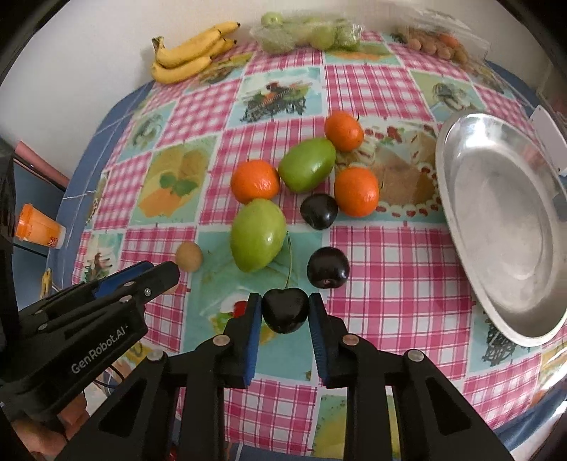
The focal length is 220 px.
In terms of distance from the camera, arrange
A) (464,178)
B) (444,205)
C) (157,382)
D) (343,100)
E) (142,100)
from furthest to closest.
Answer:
(142,100) > (343,100) > (464,178) > (444,205) > (157,382)

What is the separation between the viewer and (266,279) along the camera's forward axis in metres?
0.17

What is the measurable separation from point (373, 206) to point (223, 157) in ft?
0.53

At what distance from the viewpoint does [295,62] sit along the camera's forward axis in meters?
0.24

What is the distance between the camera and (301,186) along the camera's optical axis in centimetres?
15.8

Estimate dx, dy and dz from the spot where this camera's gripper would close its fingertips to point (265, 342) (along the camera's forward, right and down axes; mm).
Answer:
(20, -13, 37)

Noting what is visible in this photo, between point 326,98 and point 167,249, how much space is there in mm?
242

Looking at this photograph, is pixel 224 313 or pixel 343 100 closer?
pixel 224 313

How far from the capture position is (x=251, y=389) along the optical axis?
5.49 inches

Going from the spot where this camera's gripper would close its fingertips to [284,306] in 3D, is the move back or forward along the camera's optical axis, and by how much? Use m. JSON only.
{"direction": "back", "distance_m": 0.018}

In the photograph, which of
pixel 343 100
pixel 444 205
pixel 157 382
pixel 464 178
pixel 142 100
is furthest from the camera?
pixel 142 100

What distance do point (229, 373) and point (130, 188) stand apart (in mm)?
300

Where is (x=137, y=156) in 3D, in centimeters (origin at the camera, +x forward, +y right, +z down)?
(26.9, -23.0, -13.8)

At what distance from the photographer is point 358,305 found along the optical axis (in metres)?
0.14

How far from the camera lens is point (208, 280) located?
17.6 cm

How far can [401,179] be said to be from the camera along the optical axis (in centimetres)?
16.0

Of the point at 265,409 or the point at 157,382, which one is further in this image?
the point at 265,409

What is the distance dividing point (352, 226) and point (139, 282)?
0.15 metres

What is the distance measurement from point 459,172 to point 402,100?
10.9cm

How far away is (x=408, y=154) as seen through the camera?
0.540ft

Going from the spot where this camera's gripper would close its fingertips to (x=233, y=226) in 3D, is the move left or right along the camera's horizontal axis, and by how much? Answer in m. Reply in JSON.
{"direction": "left", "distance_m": 0.036}

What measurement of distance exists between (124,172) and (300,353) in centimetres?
35.5

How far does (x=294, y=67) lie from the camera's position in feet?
0.78

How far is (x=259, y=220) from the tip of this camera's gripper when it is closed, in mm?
57

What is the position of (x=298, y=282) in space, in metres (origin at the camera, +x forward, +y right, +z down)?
(0.158, 0.012, 0.029)

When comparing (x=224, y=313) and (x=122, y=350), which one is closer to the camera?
(x=122, y=350)

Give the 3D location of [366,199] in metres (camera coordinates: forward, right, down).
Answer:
(0.134, 0.056, -0.029)
